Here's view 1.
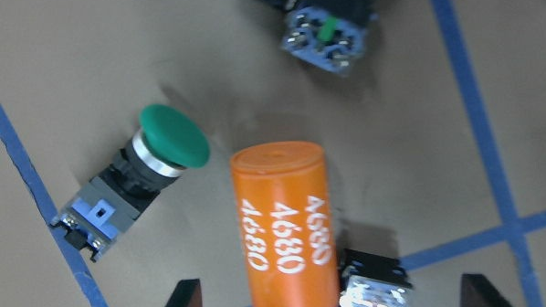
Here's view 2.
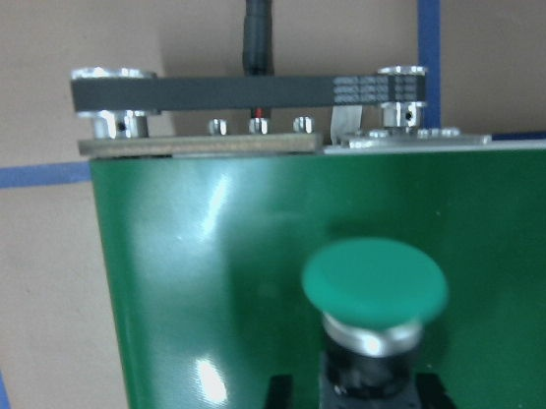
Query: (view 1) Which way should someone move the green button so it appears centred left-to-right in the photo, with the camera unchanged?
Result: right
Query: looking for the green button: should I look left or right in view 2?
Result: right
